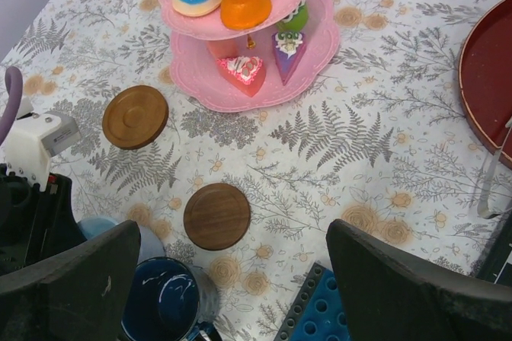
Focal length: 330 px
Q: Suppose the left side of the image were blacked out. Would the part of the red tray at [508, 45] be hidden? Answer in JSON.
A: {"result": "no"}
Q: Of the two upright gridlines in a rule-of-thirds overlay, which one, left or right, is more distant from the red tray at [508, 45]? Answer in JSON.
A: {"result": "left"}
